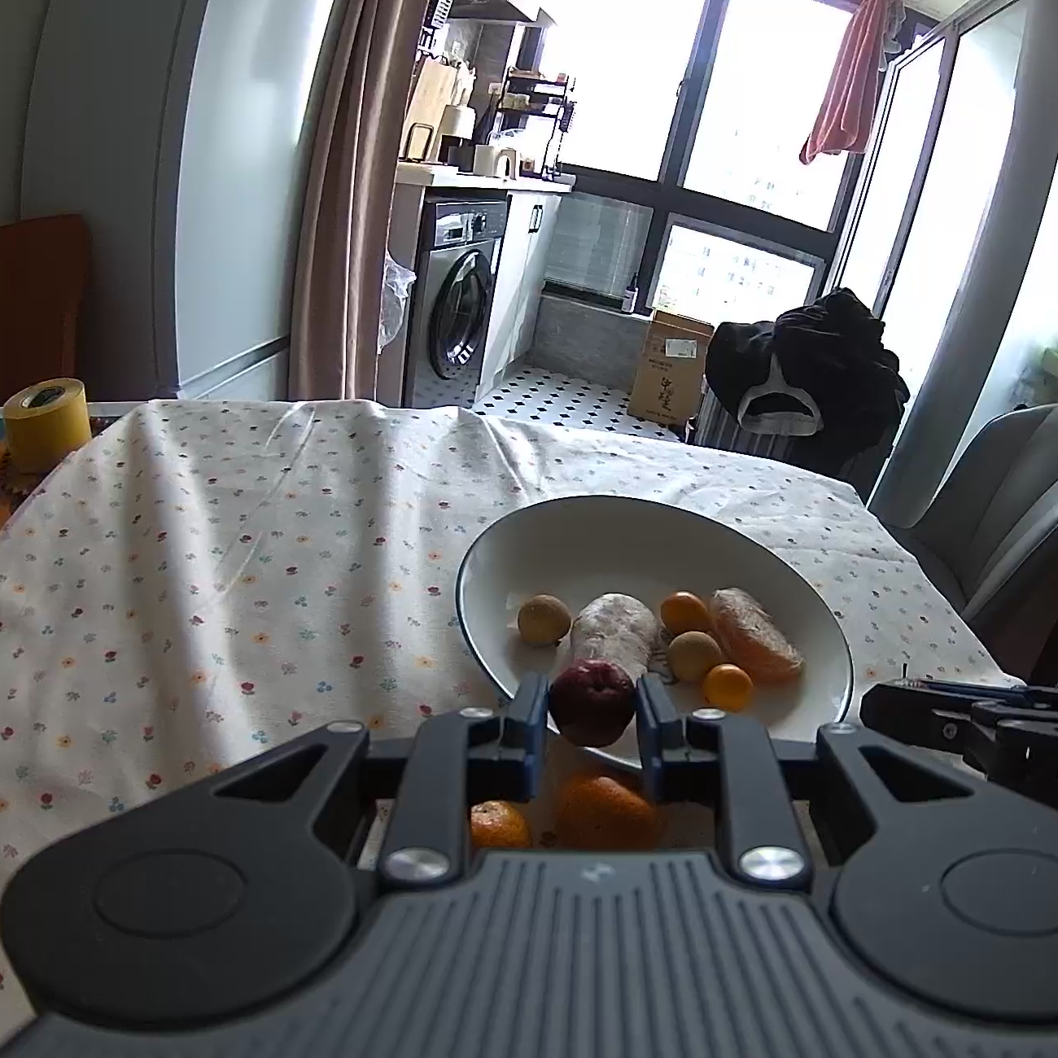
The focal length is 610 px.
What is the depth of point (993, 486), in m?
1.07
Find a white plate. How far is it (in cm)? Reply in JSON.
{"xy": [577, 548], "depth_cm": 35.9}
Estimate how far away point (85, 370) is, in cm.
75.4
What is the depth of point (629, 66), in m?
2.17
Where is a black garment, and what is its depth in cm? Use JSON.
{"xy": [830, 351], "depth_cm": 114.7}
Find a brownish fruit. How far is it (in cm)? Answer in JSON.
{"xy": [591, 699], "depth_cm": 13.3}
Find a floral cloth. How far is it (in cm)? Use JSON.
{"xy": [220, 582], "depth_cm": 29.1}
